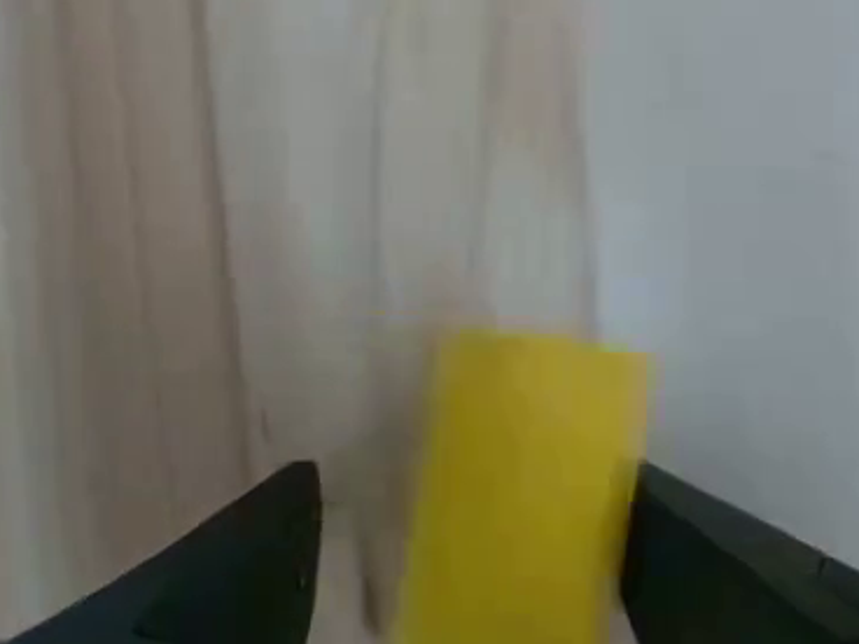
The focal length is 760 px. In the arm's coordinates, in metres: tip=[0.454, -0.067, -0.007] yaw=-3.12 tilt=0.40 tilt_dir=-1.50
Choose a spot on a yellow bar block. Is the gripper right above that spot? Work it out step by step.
Yellow bar block: at (514, 535)
Spot straight below the gripper: (462, 497)
Gap right in the image ≈ 0.006 m
Gap up in the image ≈ -0.003 m
Image right, in the arm's axes = (cos(yaw), sin(yaw)) = (cos(-3.12), sin(-3.12)) = (-1.000, -0.022)
Image up, in the arm's axes = (-sin(yaw), cos(yaw)) = (0.022, -1.000)
Move = gap right × image right + gap up × image up = 0.006 × (-1.000, -0.022) + (-0.003) × (0.022, -1.000) = (-0.006, 0.003) m
Target = tip + move = (0.454, -0.067) + (-0.006, 0.003) = (0.448, -0.064) m
Distance to move = √((-0.006)² + 0.003²) = 0.007 m
Lined up (within 0.02 m)? 0.007 < 0.02, so yes
